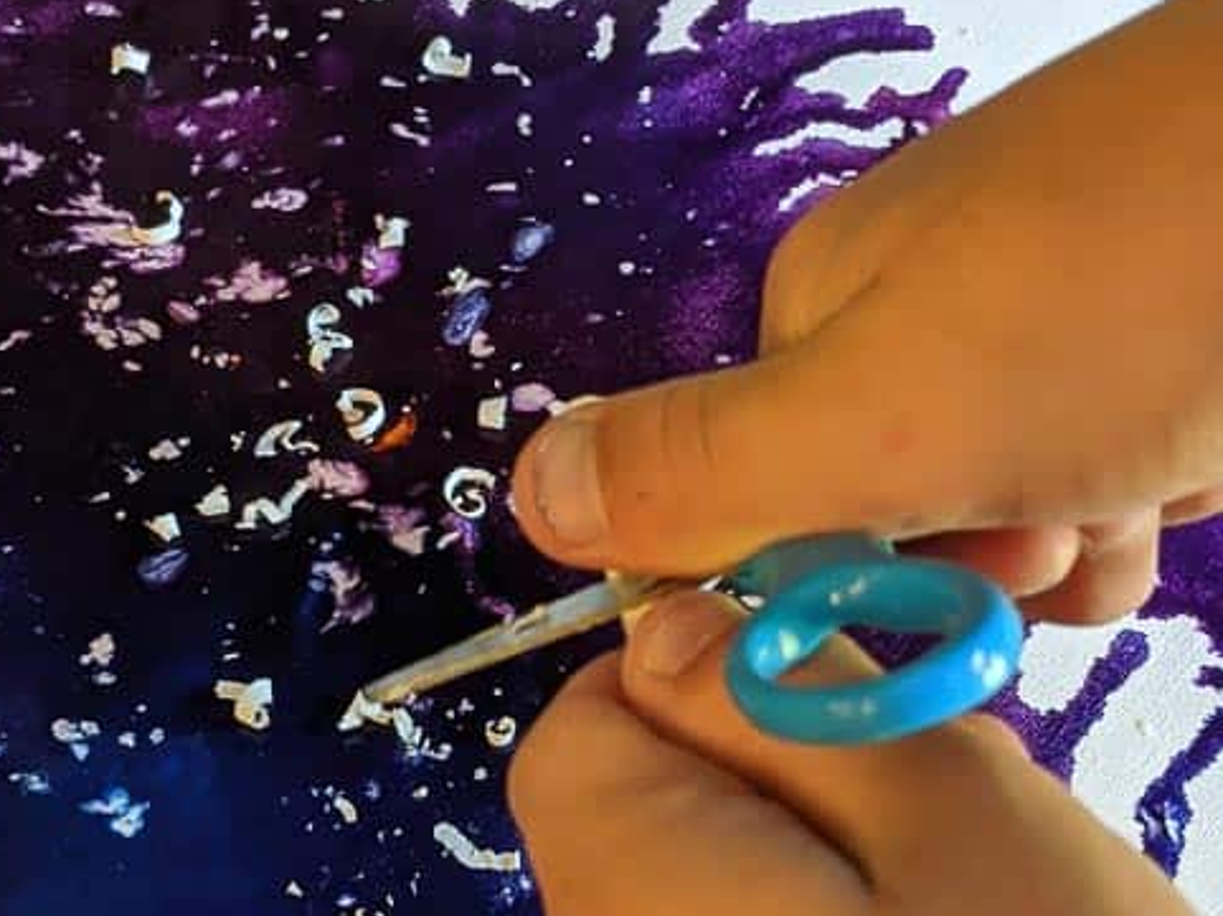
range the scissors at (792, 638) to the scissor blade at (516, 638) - 9.2 centimetres.
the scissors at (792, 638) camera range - 49.0 centimetres.
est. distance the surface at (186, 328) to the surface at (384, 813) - 12.7 centimetres.
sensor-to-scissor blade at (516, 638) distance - 57.3 centimetres.
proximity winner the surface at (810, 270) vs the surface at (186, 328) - The surface at (810, 270).
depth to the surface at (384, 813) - 66.5 centimetres.
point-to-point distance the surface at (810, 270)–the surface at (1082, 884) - 11.6 centimetres.
